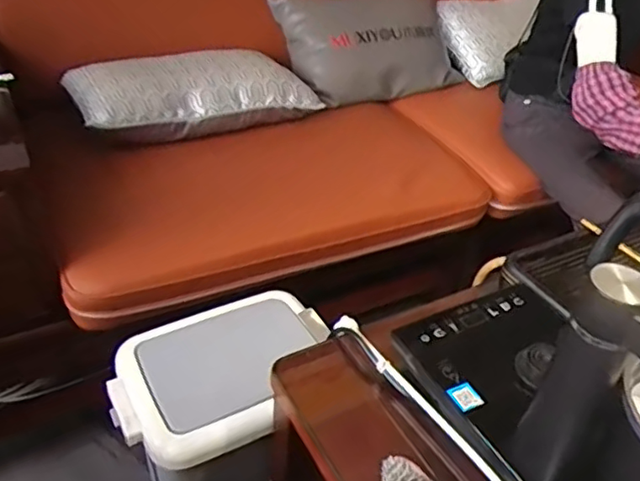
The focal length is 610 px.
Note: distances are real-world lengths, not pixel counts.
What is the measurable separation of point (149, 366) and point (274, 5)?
970 millimetres

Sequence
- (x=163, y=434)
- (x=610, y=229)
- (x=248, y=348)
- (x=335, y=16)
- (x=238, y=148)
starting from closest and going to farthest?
(x=610, y=229) → (x=163, y=434) → (x=248, y=348) → (x=238, y=148) → (x=335, y=16)

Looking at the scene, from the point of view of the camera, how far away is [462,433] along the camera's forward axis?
61.3cm

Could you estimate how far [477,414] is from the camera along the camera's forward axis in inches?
23.64

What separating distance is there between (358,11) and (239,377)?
1.00 m

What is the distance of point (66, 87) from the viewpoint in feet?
3.92

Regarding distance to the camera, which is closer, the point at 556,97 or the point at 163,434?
the point at 163,434

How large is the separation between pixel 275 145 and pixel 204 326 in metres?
0.49

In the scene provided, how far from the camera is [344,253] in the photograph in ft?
3.75

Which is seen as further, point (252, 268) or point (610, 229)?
point (252, 268)

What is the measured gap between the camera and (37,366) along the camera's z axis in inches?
38.37

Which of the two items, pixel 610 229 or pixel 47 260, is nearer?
pixel 610 229

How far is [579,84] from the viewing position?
1.11 metres

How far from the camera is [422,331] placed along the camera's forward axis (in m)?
0.69

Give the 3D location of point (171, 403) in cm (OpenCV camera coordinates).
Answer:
(-19.7, 21.7, 82.5)

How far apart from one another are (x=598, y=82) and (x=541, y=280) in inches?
20.23

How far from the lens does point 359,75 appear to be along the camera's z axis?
145.9cm

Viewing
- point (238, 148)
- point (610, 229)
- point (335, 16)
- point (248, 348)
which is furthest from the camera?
point (335, 16)

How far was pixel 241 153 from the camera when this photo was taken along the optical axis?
122.1 cm

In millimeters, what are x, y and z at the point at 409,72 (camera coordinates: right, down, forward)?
(222, -417, 1498)

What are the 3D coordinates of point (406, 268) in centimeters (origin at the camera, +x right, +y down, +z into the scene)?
(19.7, 6.3, 138.2)

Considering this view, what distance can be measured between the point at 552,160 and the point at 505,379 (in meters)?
0.79

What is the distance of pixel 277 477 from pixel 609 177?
2.941 ft
